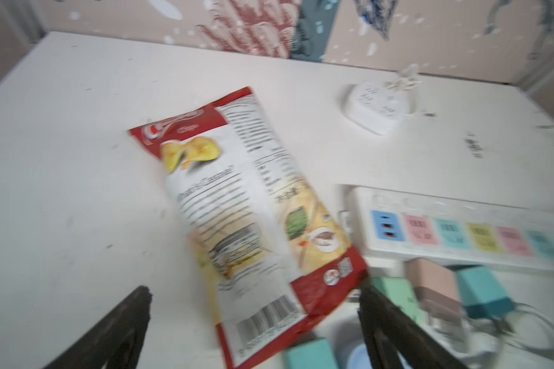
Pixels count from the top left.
<question>Which side of the gripper, left or right, faces toward the power strip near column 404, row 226 in the camera image?</question>
<answer>right</answer>
<question>Starting at the middle of the photo, does the path to the power strip head away from or towards the right border?</question>
<answer>towards</answer>
